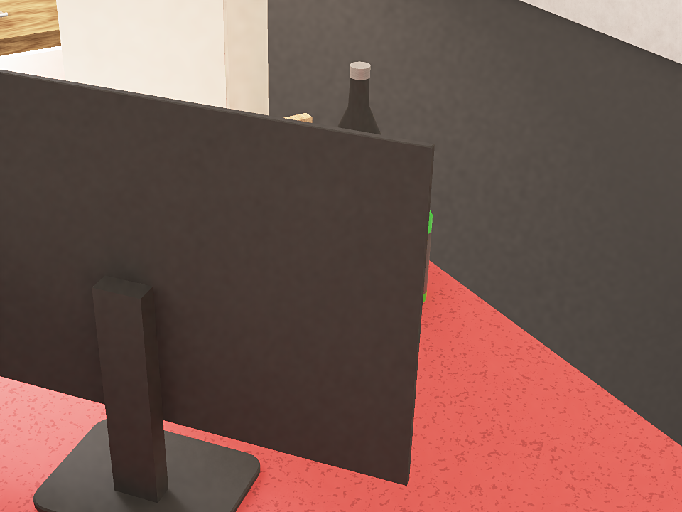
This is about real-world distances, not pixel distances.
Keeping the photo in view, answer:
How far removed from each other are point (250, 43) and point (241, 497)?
2.043 ft

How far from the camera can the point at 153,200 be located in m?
1.020

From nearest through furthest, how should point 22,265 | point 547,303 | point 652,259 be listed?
point 22,265
point 547,303
point 652,259

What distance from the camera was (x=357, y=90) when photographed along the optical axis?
1.566 metres

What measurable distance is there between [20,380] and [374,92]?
3.288 meters

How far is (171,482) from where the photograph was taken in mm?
1217

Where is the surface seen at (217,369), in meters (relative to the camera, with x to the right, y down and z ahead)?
(-0.127, 0.116, 1.096)

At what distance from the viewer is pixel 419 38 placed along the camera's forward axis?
494.6 centimetres

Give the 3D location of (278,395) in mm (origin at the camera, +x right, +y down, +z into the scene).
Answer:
(-64, 141, 1083)

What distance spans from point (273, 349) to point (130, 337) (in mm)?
149

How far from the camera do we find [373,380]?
1.031 metres

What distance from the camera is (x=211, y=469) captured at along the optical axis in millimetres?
1237

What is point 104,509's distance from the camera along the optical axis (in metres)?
1.177

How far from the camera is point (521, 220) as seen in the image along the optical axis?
344.3 cm

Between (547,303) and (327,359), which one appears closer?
(327,359)

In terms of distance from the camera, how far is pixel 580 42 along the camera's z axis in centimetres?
495.1

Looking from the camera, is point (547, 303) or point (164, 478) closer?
point (164, 478)

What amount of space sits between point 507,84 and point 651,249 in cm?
137.9

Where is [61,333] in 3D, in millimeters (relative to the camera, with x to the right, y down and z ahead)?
(-302, 83, 1151)

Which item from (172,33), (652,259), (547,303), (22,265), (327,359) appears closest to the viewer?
(327,359)

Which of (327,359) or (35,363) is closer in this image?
(327,359)

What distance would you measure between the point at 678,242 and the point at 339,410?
8.274 feet

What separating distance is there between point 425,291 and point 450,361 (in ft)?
0.503
